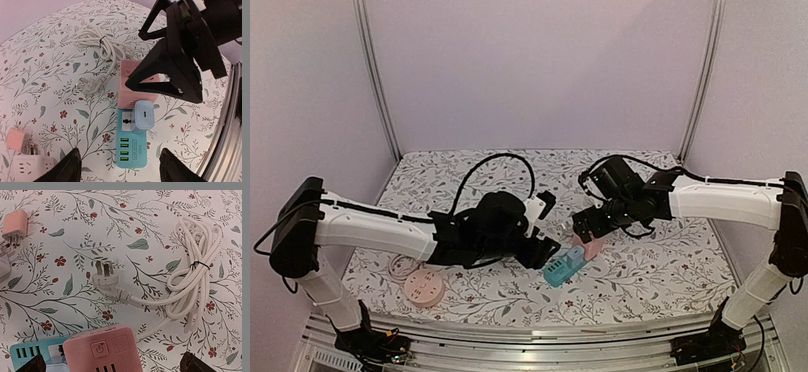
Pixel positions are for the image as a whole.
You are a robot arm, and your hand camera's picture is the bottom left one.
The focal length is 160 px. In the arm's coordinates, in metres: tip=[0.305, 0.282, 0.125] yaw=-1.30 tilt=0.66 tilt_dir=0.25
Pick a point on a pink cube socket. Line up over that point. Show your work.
Pink cube socket: pixel (103, 360)
Where the gripper would land: (112, 356)
Gap right in the picture ≈ -0.007 m
Gap up in the picture ≈ -0.004 m
Picture right, in the arm's axes = (cos(yaw), sin(yaw)) = (cos(-1.30), sin(-1.30)) = (0.267, -0.964)
Picture up, in the arm's axes = (-sin(yaw), cos(yaw)) = (0.964, 0.267)
Move = gap right · picture right + gap up · picture up = -0.007 · (0.267, -0.964) + (-0.004) · (0.964, 0.267) = (-0.006, 0.006) m
Target = tip + move = (0.305, 0.282) + (-0.006, 0.006) = (0.299, 0.288) m
Length of the move = √((-0.006)² + 0.006²) = 0.008 m
Lined up to begin with (within 0.02 m)? 0.008 < 0.02, so yes
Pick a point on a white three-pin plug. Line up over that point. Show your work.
White three-pin plug: pixel (108, 283)
Where the gripper would land: (112, 356)
Gap right in the picture ≈ -0.002 m
Gap up in the picture ≈ 0.073 m
Picture right, in the arm's axes = (cos(yaw), sin(yaw)) = (cos(-1.30), sin(-1.30)) = (0.267, -0.964)
Picture up, in the arm's axes = (-sin(yaw), cos(yaw)) = (0.964, 0.267)
Move = gap right · picture right + gap up · picture up = -0.002 · (0.267, -0.964) + 0.073 · (0.964, 0.267) = (0.070, 0.021) m
Target = tip + move = (0.305, 0.282) + (0.070, 0.021) = (0.375, 0.303) m
Length of the move = √(0.070² + 0.021²) = 0.073 m
Lined up to begin with (within 0.02 m)? 0.073 ≥ 0.02, so no
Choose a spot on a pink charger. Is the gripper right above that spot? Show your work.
Pink charger: pixel (15, 223)
Where the gripper would land: (112, 356)
Gap right in the picture ≈ -0.152 m
Gap up in the picture ≈ 0.176 m
Picture right, in the arm's axes = (cos(yaw), sin(yaw)) = (cos(-1.30), sin(-1.30)) = (0.267, -0.964)
Picture up, in the arm's axes = (-sin(yaw), cos(yaw)) = (0.964, 0.267)
Move = gap right · picture right + gap up · picture up = -0.152 · (0.267, -0.964) + 0.176 · (0.964, 0.267) = (0.129, 0.194) m
Target = tip + move = (0.305, 0.282) + (0.129, 0.194) = (0.434, 0.476) m
Length of the move = √(0.129² + 0.194²) = 0.233 m
Lined up (within 0.02 m)? 0.233 ≥ 0.02, so no
